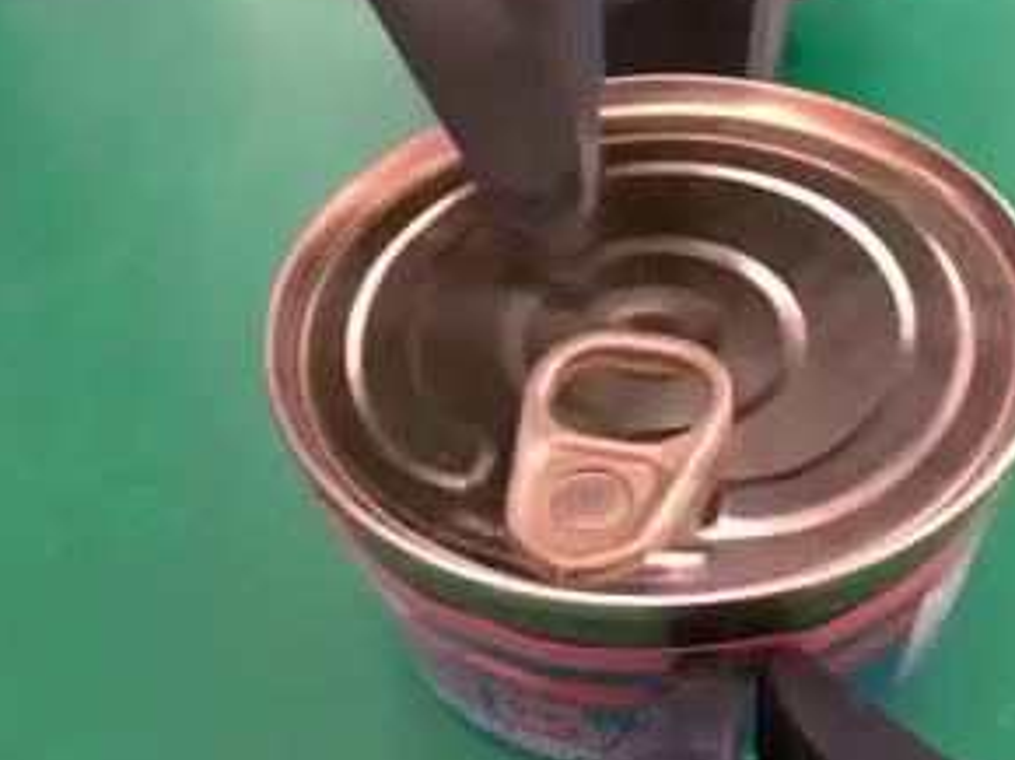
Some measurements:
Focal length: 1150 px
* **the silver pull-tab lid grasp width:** 2.0 centimeters
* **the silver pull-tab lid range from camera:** 11.2 centimeters
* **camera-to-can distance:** 11.4 centimeters
